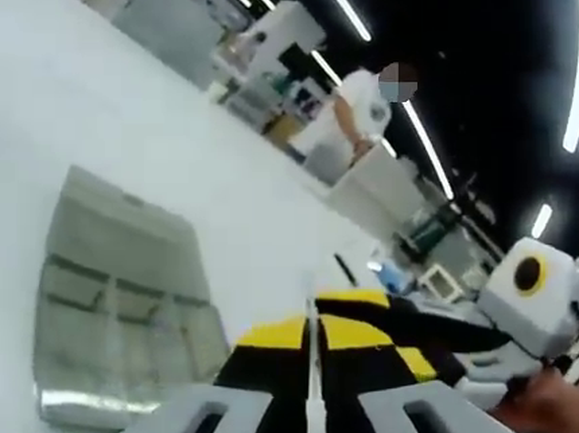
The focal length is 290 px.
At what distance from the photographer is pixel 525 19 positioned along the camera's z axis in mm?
1374

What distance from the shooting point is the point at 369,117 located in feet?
5.241

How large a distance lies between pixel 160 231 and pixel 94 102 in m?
0.301

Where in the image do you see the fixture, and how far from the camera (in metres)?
(115, 291), 0.194 metres

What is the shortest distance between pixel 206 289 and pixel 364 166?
1.019 m

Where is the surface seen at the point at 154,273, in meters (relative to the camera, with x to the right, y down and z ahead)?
(-0.127, 0.055, 0.243)

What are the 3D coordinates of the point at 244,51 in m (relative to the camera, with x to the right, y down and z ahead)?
(-0.656, -2.236, 3.424)

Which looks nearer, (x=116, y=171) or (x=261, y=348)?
(x=261, y=348)

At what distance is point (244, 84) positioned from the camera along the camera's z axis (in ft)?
9.239

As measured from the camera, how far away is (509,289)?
0.144 m

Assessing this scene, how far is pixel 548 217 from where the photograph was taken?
2859mm

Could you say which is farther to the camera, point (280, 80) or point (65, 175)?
point (280, 80)

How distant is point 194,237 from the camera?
1.069 ft

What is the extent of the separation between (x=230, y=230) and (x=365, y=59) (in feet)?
16.117

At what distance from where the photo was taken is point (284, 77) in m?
3.666

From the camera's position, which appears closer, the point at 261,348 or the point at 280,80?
the point at 261,348

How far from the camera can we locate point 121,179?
33.8 centimetres

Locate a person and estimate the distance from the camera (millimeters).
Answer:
(358, 110), 1564 millimeters

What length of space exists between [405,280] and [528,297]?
3.619ft
